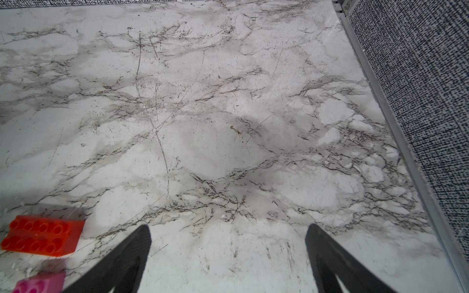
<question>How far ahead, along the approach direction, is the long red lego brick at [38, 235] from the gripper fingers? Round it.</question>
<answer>approximately 5 centimetres</answer>
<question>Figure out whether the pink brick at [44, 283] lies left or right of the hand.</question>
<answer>left</answer>
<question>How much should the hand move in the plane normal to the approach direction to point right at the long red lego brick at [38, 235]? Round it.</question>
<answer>left: 21 centimetres, down: 8 centimetres</answer>
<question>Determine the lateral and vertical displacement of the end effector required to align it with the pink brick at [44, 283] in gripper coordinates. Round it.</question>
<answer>left: 19 centimetres, down: 10 centimetres</answer>
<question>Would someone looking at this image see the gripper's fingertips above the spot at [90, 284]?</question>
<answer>yes</answer>
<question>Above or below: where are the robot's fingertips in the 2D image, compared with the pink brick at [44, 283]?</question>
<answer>above</answer>
